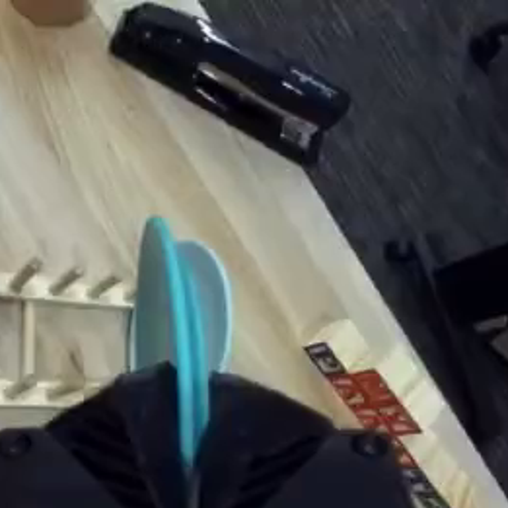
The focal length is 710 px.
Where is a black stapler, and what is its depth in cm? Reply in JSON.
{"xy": [224, 78], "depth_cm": 51.9}
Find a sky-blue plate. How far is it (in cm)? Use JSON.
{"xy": [181, 320], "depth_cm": 18.9}
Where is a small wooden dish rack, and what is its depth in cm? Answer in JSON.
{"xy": [49, 349], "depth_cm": 46.3}
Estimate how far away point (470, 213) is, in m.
1.887
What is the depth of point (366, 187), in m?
1.752
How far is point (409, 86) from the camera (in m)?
1.873
